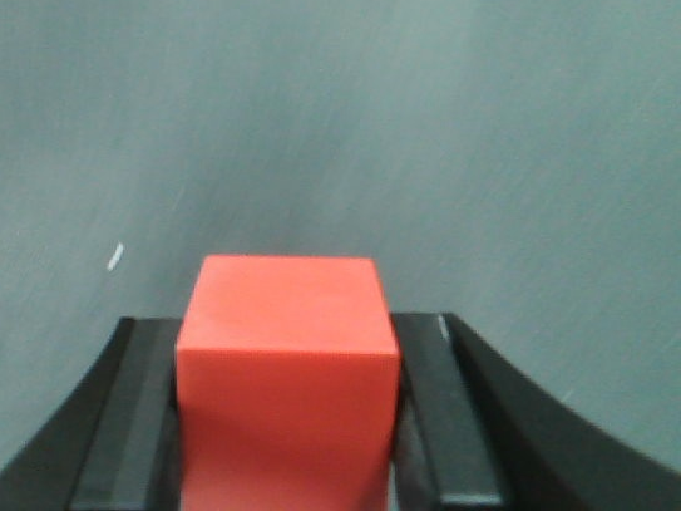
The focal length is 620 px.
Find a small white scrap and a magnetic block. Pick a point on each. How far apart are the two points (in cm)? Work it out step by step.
Small white scrap: pixel (119, 247), depth ≈ 30.0 cm
Magnetic block: pixel (289, 353), depth ≈ 9.2 cm
Difference in the image plane ≈ 7.8 cm
Depth difference = 30.0 − 9.2 = 20.8 cm
Total distance = √(difference in the image plane² + depth difference²) = √(7.8² + 20.8²) = 22.2 cm
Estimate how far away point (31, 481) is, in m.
0.072
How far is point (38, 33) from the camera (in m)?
0.361
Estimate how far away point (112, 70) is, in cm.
34.2
